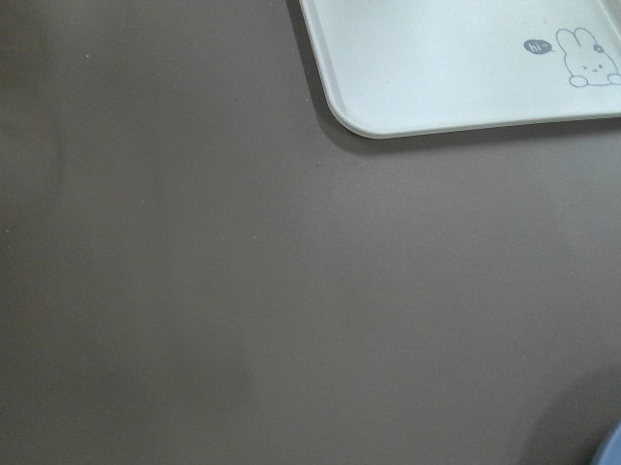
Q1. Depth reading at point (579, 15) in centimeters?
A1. about 41.2 centimeters

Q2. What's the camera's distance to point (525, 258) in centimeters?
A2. about 31.2 centimeters

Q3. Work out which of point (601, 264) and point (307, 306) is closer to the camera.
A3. point (307, 306)

